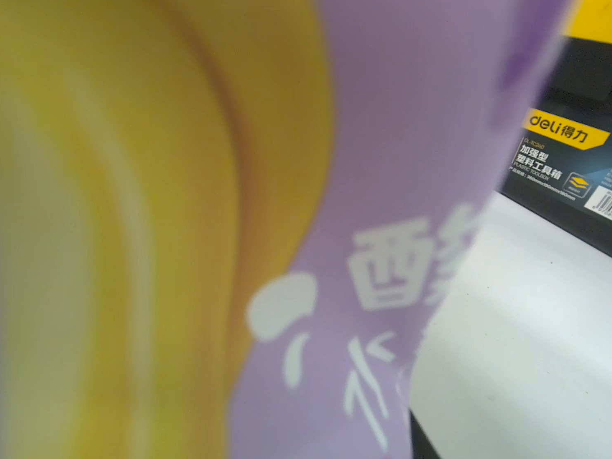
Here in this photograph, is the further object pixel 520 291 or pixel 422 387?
pixel 520 291

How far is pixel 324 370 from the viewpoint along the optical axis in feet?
0.277

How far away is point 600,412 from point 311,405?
18.3 cm

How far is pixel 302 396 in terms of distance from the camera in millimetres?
77

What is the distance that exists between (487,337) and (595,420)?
0.191ft

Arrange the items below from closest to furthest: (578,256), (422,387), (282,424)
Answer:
(282,424)
(422,387)
(578,256)

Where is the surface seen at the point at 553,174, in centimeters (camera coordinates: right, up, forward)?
(20.2, 4.2, 21.4)

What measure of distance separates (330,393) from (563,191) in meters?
0.254

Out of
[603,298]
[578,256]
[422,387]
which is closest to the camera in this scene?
[422,387]

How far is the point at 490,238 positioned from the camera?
231 millimetres

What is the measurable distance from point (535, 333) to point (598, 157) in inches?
4.96

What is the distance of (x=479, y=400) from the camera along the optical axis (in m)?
0.154

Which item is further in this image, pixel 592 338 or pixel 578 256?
pixel 578 256

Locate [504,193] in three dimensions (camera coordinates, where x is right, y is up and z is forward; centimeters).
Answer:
(19.3, 3.3, 25.9)

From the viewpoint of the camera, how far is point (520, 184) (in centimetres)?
24.1

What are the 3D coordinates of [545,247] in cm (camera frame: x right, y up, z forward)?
(19.9, -1.4, 22.0)

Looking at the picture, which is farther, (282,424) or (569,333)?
(569,333)

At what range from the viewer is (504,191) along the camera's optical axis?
0.258m

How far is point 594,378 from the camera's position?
15.5 cm

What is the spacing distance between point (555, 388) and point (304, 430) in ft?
0.567

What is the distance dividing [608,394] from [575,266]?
91 mm

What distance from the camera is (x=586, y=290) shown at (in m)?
0.191

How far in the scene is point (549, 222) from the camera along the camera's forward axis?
23.6 cm
